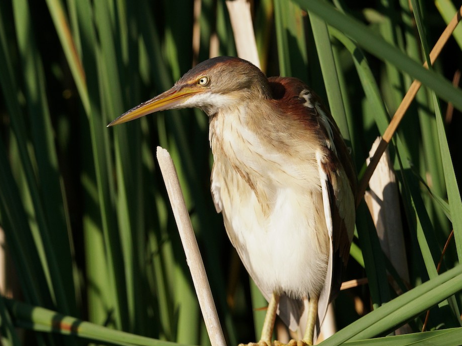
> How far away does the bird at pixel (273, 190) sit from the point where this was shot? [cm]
50.2 centimeters
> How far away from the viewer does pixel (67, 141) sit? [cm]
54.3 centimeters
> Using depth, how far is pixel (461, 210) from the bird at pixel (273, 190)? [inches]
5.5 inches
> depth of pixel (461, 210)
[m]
0.378 meters
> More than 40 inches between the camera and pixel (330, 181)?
nope
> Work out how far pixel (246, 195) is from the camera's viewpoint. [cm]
51.8 centimeters
